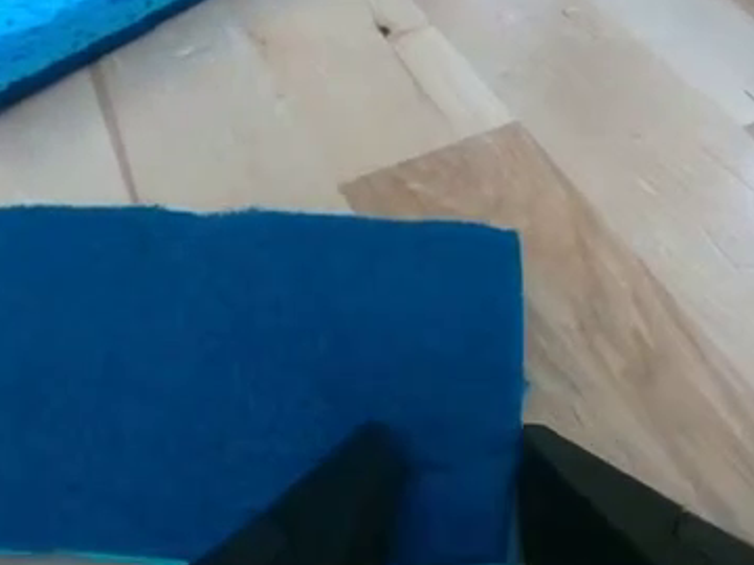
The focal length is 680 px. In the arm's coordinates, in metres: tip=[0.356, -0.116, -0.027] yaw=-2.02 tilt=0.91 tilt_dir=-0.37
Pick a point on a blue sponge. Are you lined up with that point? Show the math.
Blue sponge: at (1, 24)
Where the gripper would land if lowered vertically: (456, 461)
Offset right in the image ≈ -0.097 m
Offset up in the image ≈ 0.100 m
Image right, in the arm's axes = (cos(yaw), sin(yaw)) = (cos(-2.02), sin(-2.02)) = (-0.434, -0.901)
Image up, in the arm's axes = (-sin(yaw), cos(yaw)) = (0.901, -0.434)
Move = offset right × image right + offset up × image up = -0.097 × (-0.434, -0.901) + 0.100 × (0.901, -0.434) = (0.132, 0.044) m
New position = tip + move = (0.356, -0.116) + (0.132, 0.044) = (0.488, -0.072) m
Distance to move = √(0.132² + 0.044²) = 0.139 m
Lined up (within 0.02 m)? 0.139 ≥ 0.02, so no
